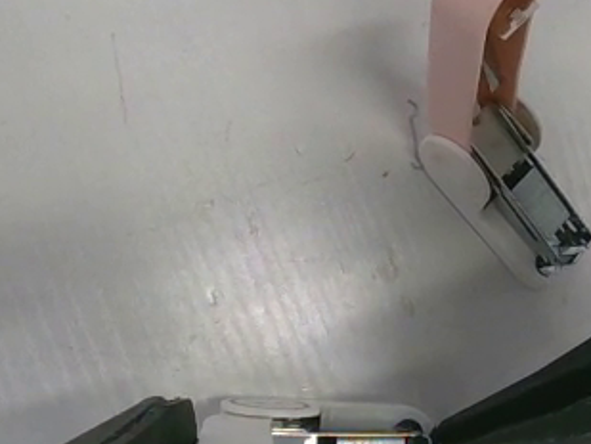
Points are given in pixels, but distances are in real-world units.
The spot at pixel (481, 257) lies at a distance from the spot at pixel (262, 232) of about 6.9 centimetres.
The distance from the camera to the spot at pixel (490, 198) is 21.6 centimetres.
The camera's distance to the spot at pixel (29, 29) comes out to 21.0 centimetres.
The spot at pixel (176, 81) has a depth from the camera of 21.7 centimetres.
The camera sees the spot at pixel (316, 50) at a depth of 22.7 centimetres.
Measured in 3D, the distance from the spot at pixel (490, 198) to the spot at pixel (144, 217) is 9.7 centimetres.
